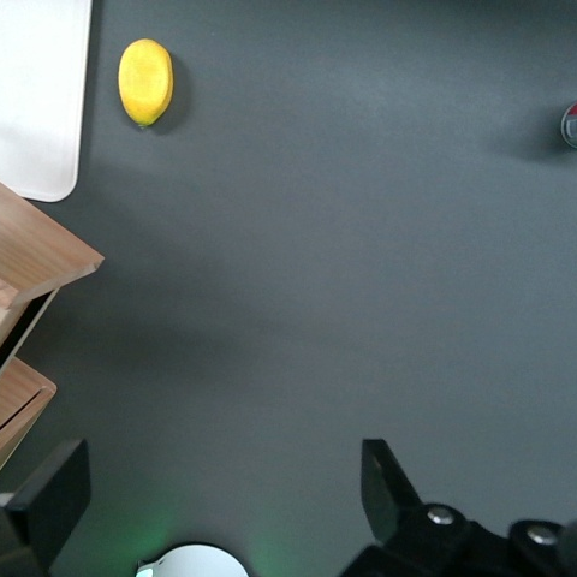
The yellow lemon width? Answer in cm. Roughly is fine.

approximately 6 centimeters

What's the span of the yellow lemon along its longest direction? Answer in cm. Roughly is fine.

approximately 9 centimeters

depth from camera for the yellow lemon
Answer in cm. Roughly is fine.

approximately 48 centimeters

